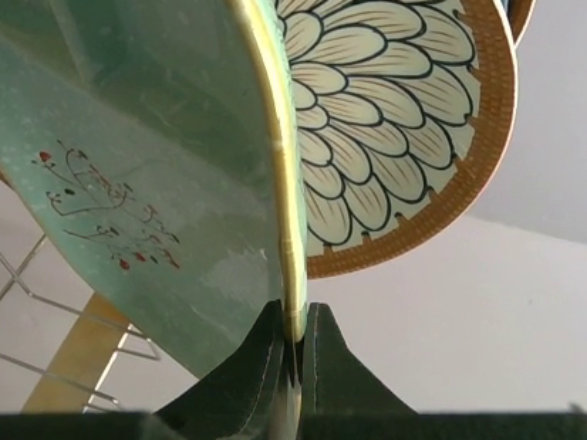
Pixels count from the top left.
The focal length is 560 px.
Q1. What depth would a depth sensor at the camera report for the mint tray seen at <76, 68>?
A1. 5.8 inches.

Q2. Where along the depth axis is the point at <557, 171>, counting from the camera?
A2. 22.8 inches.

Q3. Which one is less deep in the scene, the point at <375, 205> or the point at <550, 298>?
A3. The point at <375, 205>.

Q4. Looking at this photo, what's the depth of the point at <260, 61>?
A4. 3.9 inches.

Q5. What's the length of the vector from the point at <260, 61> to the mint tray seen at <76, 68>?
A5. 2.8 inches.

